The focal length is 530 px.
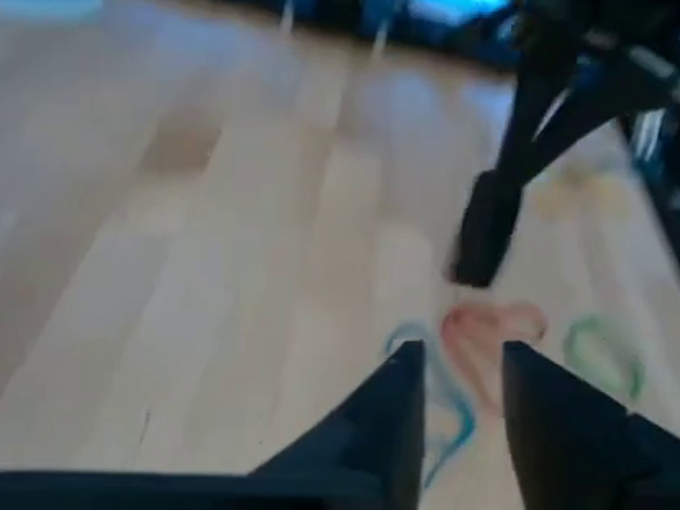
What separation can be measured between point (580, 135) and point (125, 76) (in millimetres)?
422

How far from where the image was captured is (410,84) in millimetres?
589

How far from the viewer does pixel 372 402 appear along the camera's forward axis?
7.6cm

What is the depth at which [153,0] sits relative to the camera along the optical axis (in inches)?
23.87

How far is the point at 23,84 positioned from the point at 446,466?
1.473 feet

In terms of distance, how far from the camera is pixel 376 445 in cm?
6.3

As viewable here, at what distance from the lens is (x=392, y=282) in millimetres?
388

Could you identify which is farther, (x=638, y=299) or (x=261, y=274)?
(x=638, y=299)

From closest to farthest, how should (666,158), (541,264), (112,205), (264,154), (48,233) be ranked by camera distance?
1. (48,233)
2. (112,205)
3. (541,264)
4. (264,154)
5. (666,158)

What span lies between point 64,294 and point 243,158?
0.178 metres

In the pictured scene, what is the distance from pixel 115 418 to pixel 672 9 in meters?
0.324

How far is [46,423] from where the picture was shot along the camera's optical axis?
0.286m

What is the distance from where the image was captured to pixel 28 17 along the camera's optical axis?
53.2cm

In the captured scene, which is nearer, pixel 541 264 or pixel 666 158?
pixel 541 264

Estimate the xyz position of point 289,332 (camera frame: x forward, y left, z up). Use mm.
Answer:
(347, 32, -50)

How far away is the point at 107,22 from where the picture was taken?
0.559 meters

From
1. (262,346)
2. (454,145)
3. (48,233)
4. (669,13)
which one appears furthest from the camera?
(454,145)

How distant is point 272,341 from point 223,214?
0.388 ft

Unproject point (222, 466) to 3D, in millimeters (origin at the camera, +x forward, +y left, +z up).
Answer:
(283, 61, -112)

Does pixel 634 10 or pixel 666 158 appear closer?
pixel 634 10

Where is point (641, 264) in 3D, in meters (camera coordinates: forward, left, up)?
(0.450, -0.272, -0.009)

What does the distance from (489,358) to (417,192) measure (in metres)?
0.170

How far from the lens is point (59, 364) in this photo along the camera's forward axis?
12.17 inches
